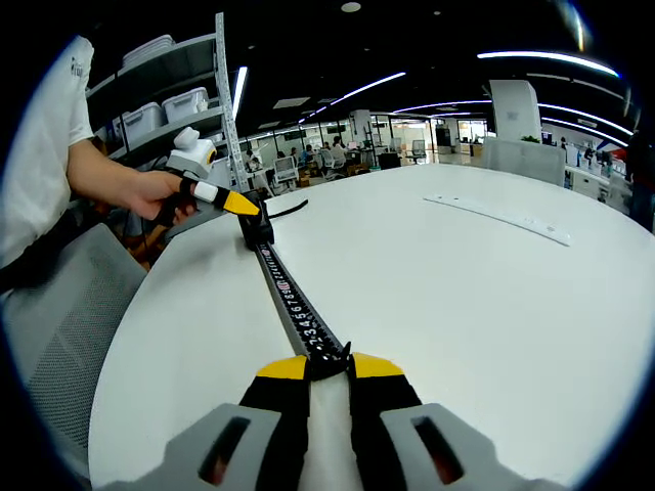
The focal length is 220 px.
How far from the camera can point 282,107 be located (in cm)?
473.7

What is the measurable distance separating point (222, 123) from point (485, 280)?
155.9 centimetres

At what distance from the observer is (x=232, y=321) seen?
0.574 feet

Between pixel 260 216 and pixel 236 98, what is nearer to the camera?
pixel 260 216

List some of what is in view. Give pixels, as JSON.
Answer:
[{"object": "grey mesh chair", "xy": [60, 317]}]

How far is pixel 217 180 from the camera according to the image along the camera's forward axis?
112.3cm

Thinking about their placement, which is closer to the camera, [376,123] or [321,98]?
[321,98]

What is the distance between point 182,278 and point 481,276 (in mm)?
383

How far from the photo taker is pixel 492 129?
3.377 meters

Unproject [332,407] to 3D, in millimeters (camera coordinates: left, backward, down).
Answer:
(0, -97, 86)

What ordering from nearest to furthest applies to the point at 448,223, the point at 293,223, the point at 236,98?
1. the point at 448,223
2. the point at 293,223
3. the point at 236,98

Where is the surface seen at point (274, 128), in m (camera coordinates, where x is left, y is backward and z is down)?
(1.555, -5.113, -3.418)

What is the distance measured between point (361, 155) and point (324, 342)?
5087mm

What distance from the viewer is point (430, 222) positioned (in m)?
0.293

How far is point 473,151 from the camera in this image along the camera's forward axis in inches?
175.07

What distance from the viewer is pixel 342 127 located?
531.6 cm

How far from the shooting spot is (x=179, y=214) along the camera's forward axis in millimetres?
273

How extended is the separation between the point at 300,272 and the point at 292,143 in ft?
19.700
